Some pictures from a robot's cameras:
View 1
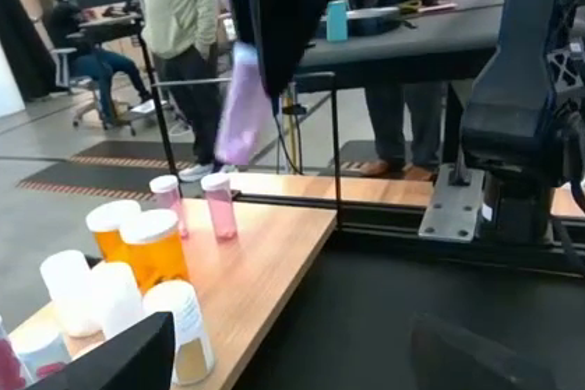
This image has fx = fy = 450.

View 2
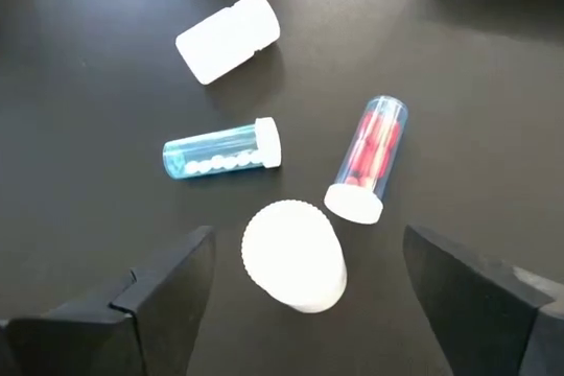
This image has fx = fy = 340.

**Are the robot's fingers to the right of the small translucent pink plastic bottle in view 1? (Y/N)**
Y

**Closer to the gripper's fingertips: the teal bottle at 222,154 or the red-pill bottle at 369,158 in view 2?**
the red-pill bottle

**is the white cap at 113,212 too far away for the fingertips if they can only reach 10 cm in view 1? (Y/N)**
Y

